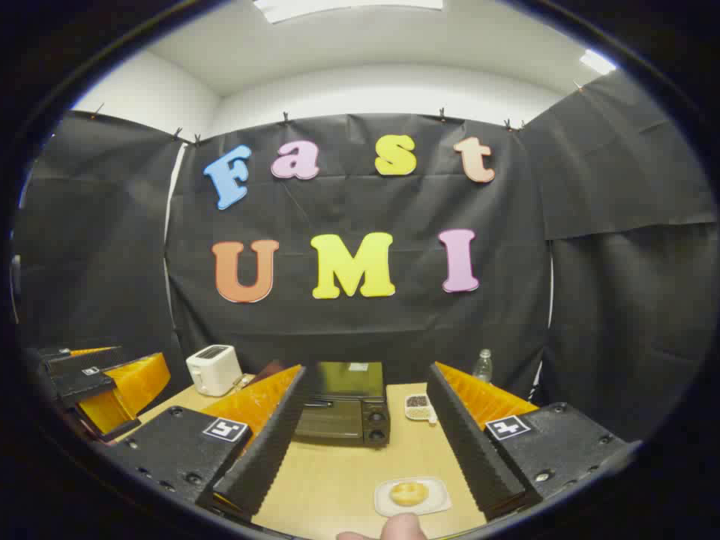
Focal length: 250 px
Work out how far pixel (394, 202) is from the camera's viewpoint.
Roughly 994 mm from the viewpoint.

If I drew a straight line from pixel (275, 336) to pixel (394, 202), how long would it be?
Close to 833 mm.

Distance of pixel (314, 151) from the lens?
It's roughly 977 mm from the lens.

